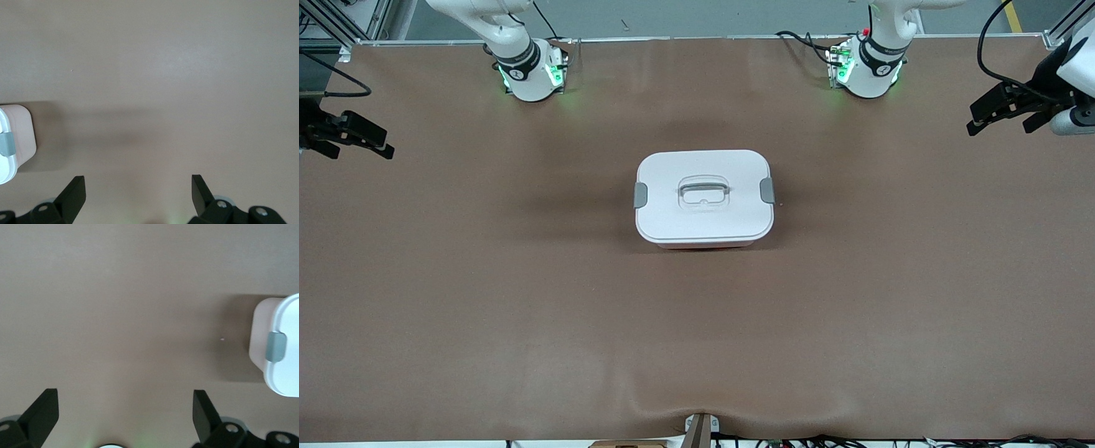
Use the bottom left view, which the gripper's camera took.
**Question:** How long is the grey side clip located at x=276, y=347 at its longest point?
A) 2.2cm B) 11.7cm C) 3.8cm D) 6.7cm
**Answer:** D

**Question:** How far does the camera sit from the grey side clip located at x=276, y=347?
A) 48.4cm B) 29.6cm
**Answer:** A

